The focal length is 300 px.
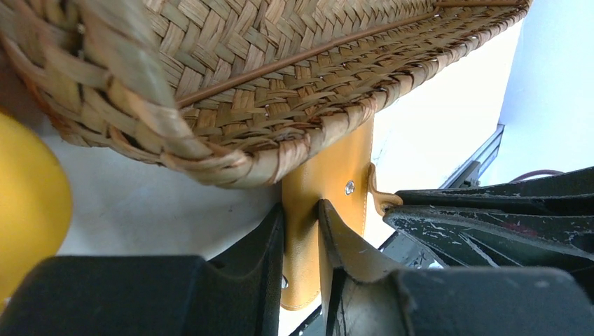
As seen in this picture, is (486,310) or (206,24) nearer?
(486,310)

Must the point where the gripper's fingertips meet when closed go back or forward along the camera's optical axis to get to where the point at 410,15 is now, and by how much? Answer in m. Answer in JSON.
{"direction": "forward", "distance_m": 0.046}

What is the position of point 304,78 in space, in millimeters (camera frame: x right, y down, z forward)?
(1, -34, 114)

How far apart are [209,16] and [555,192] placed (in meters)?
0.154

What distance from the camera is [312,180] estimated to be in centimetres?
13.8

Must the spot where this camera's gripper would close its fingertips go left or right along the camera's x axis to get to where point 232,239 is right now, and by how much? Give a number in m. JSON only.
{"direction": "left", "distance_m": 0.031}

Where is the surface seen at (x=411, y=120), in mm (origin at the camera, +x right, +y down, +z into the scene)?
(91, -39, 252)

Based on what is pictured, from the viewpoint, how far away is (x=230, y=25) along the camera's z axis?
10.3 centimetres

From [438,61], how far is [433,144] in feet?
0.787

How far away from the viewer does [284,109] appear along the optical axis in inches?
3.51

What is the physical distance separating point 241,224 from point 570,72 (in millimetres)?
662

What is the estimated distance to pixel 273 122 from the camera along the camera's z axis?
0.258 feet

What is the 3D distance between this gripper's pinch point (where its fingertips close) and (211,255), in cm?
4.7

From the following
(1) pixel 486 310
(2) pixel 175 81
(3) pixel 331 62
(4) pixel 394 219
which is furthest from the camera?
(4) pixel 394 219

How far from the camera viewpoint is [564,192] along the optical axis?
0.126 metres

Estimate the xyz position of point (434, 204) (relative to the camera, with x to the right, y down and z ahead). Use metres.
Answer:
(0.067, 0.018, 0.152)

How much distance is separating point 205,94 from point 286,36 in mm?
46

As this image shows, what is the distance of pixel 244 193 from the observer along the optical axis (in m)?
0.131

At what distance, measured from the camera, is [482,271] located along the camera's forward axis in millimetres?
34

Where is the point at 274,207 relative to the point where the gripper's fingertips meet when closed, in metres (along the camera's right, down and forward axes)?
(-0.012, -0.002, -0.018)

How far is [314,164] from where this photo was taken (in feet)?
0.450

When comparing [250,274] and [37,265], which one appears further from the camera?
[250,274]

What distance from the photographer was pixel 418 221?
0.151 meters

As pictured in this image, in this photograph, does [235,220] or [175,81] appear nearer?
[175,81]

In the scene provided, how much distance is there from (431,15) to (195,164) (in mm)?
220

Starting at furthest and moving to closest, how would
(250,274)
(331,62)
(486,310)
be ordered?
(331,62) → (250,274) → (486,310)

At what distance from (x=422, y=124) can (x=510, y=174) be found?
50.9 centimetres
